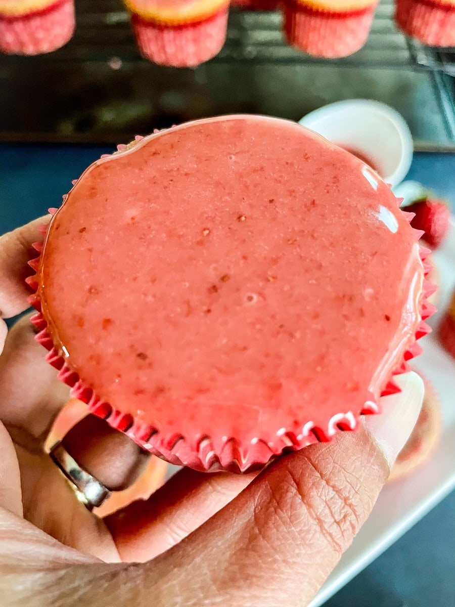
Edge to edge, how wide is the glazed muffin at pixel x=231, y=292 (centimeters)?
6.4 cm
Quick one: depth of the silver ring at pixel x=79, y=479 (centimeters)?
15.9 cm
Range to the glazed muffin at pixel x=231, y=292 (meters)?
0.110 m
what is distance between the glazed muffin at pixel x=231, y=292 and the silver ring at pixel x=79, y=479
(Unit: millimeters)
73 mm
